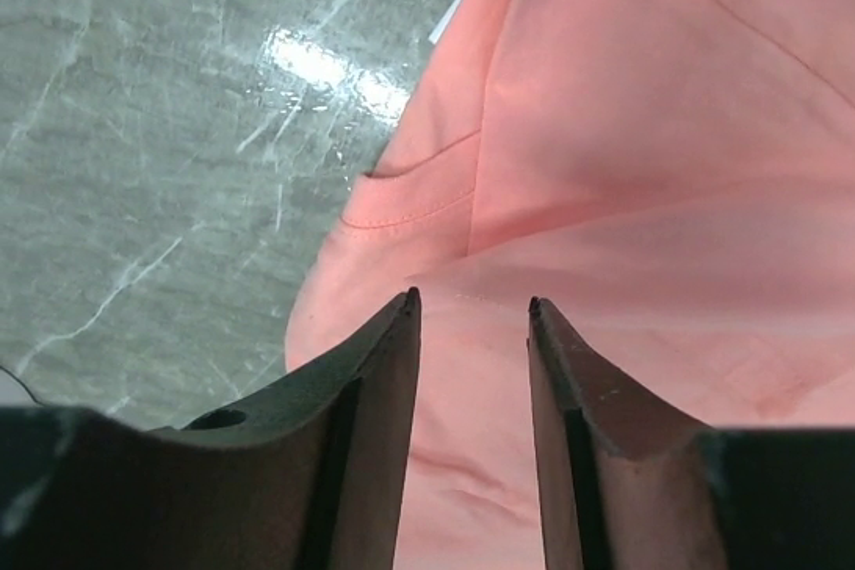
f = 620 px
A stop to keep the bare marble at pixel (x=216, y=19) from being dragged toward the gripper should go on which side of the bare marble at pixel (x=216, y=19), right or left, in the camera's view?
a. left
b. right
b
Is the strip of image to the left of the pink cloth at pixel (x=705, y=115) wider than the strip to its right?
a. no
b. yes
b
